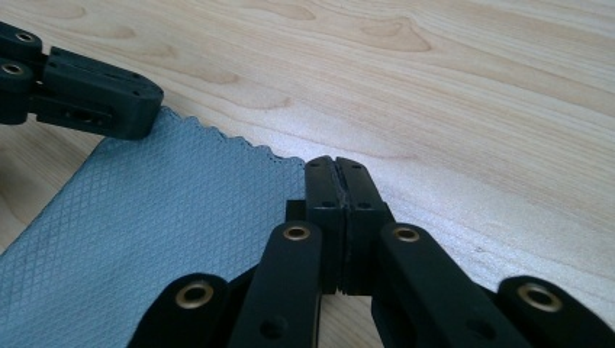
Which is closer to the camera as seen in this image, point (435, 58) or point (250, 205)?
point (250, 205)

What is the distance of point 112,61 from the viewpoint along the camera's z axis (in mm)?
185

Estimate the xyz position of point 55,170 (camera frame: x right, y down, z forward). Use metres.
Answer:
(-0.124, -0.002, 0.155)

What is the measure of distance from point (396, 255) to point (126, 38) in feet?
0.683

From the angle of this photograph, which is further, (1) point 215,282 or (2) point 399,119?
(2) point 399,119

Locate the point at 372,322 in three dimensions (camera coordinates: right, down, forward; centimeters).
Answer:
(2.2, 5.2, 10.9)

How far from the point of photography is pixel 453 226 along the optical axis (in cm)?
12.0

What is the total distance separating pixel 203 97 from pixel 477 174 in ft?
0.440

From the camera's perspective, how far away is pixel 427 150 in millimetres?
135

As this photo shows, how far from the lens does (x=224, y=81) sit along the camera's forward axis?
0.167 m

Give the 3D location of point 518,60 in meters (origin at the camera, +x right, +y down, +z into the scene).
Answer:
(0.102, -0.055, 0.150)

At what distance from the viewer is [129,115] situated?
0.421 ft

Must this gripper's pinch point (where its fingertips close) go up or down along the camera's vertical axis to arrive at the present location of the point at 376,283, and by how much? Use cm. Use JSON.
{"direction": "down", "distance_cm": 2.0}

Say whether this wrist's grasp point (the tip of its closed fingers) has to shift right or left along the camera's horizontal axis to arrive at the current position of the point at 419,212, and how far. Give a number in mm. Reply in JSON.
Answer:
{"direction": "right", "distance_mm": 35}

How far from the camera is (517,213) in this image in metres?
0.119

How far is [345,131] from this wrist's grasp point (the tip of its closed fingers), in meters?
0.042

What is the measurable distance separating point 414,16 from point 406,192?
0.343 ft

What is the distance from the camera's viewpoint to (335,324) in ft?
0.360

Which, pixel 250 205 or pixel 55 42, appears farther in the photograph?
pixel 55 42

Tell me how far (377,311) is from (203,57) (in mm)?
160

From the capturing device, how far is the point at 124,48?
0.189m

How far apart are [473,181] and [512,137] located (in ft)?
0.094

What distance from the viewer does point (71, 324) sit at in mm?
102

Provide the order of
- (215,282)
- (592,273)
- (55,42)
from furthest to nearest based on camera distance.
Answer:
(55,42) → (592,273) → (215,282)

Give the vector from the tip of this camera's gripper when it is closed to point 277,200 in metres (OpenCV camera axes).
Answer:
(-0.019, 0.003, 0.002)

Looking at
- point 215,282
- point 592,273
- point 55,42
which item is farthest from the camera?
point 55,42

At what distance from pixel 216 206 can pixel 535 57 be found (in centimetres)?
16.2
